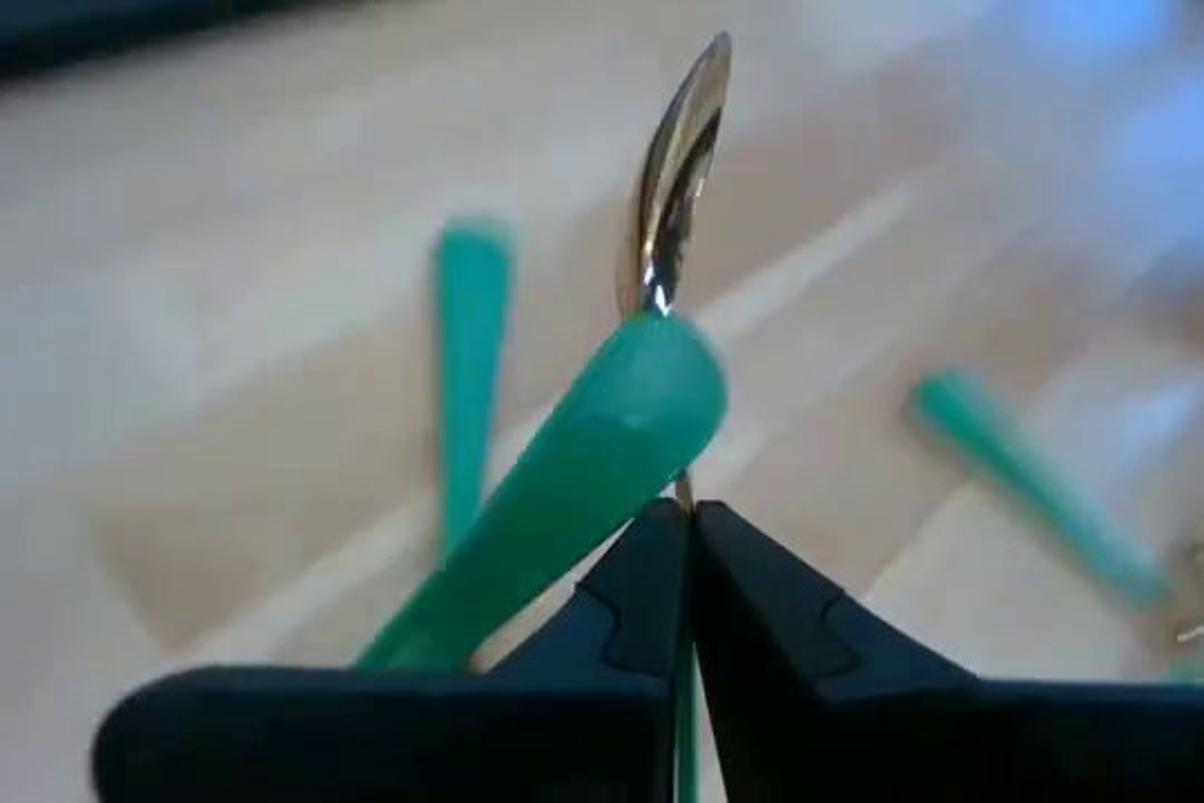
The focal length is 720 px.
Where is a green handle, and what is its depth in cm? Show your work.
Location: (953, 402)
Edge pixels: (926, 380), (1164, 592)
Apparent span = sqrt((1164 - 926)^2 + (592 - 380)^2) = 319 px
Real span ≈ 10.8 cm
Depth = focal length * real span / apparent span = 720 * 10.8 / 319 = 24.4 cm
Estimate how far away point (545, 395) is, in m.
0.20
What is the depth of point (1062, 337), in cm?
27.7
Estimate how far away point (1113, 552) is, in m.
0.24
